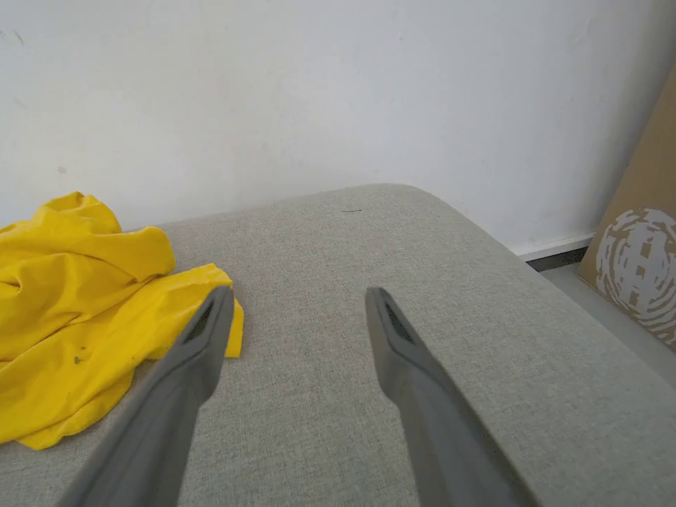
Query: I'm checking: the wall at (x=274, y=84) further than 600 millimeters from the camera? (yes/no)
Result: No.
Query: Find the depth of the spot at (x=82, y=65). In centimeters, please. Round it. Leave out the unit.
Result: 35
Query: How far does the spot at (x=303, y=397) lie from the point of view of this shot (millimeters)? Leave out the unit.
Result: 187
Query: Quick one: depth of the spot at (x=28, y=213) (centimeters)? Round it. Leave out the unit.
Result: 43
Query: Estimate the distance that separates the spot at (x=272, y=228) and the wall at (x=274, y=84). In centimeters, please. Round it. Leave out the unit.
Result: 21
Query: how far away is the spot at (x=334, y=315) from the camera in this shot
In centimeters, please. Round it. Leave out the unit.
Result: 24
